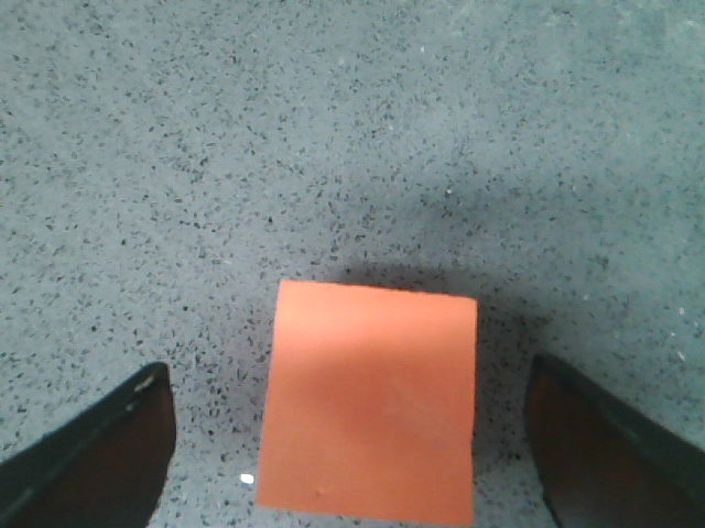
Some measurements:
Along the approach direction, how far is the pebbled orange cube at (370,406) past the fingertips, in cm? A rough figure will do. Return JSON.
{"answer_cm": 3}

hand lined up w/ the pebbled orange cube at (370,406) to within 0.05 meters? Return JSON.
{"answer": true}

